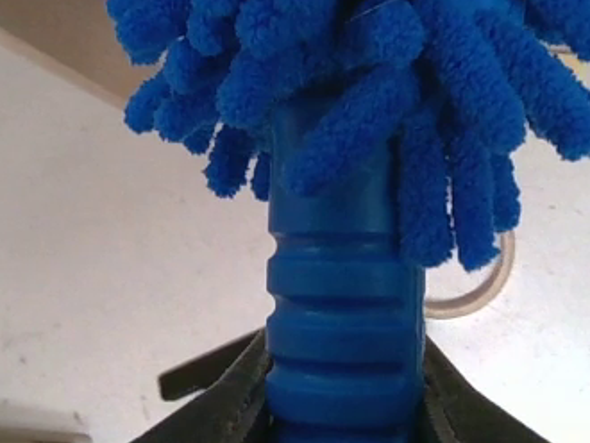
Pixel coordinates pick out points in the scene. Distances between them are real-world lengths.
the spot at pixel (469, 363) → the spot at pixel (172, 90) length:
0.378 metres
the spot at pixel (469, 208) depth estimate:
0.106 metres
range offset the spot at pixel (469, 363) behind the spot at pixel (172, 90):
0.335 metres
the spot at pixel (177, 188)/the spot at pixel (347, 9) farther from lens:
the spot at pixel (177, 188)
